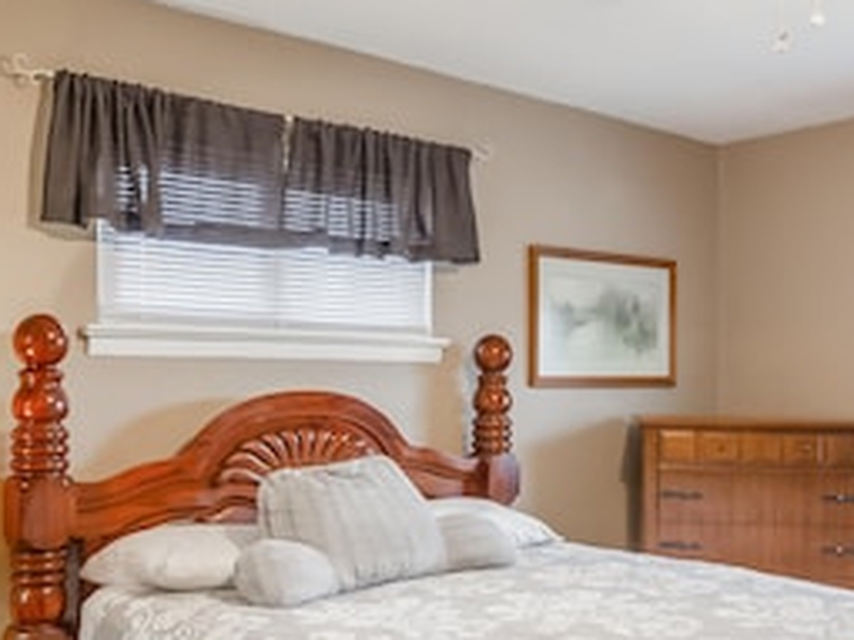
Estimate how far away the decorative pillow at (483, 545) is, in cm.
295.9
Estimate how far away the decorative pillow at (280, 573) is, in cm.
246.7
